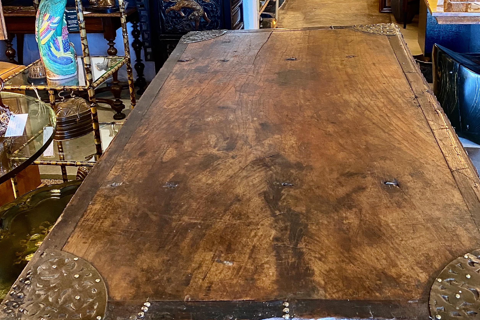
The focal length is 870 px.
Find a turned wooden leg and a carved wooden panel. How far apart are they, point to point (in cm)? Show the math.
Turned wooden leg: at (114, 79), depth ≈ 389.4 cm
Carved wooden panel: at (189, 8), depth ≈ 375.3 cm
Difference across the image ≈ 45.5 cm
Depth difference = 389.4 − 375.3 = 14.1 cm
Total distance = √(difference across the image² + depth difference²) = √(45.5² + 14.1²) = 47.6 cm
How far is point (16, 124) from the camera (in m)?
2.555
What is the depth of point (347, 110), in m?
2.311
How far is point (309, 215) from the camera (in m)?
1.965
